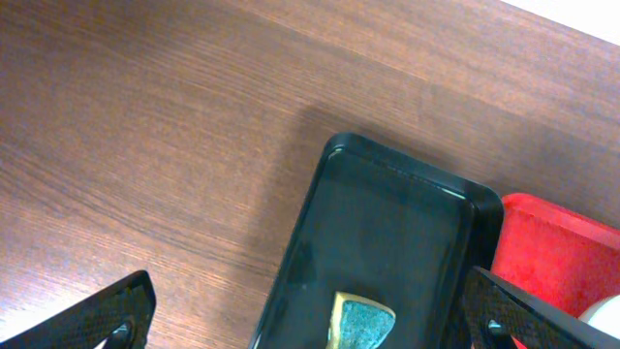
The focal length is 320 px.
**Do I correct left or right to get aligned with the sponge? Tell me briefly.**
Right.

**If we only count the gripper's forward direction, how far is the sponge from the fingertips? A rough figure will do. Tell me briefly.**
5 in forward.

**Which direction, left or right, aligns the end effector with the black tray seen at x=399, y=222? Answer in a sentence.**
I'm going with right.

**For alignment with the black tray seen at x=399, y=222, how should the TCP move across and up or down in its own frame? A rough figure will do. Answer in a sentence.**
It's 4 in right and 5 in down.

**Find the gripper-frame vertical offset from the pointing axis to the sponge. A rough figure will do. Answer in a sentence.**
Shift 7 in down to line up.

